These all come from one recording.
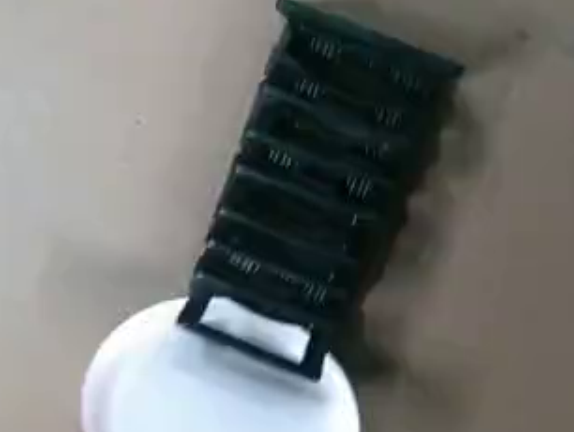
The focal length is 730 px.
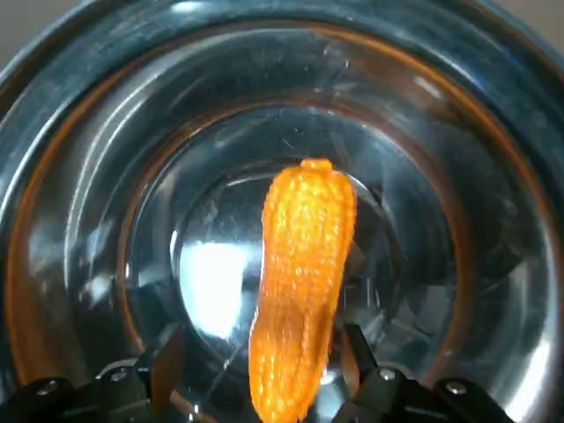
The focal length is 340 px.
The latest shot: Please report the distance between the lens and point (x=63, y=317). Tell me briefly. 18.1 cm, roughly.
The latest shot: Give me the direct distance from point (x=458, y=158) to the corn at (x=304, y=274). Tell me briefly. Estimated: 10.3 cm.
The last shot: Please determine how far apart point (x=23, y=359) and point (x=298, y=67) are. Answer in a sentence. They're about 19.5 cm apart.
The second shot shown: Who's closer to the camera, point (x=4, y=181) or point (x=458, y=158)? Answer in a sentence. Point (x=4, y=181) is closer.
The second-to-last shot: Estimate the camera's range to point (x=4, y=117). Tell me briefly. Depth: 55.1 cm.
